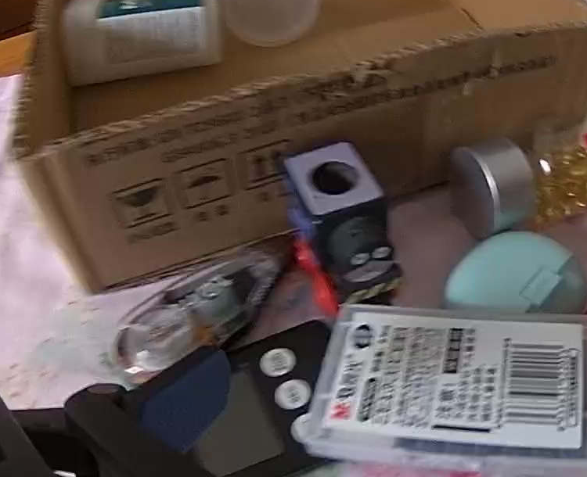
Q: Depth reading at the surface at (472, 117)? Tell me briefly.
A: Approximately 23.4 centimeters.
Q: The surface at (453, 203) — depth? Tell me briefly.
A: 25.1 centimeters or so.
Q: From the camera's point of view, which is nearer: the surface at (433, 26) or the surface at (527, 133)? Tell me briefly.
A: The surface at (527, 133).
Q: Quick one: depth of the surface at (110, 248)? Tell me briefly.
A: Roughly 21.9 centimeters from the viewpoint.
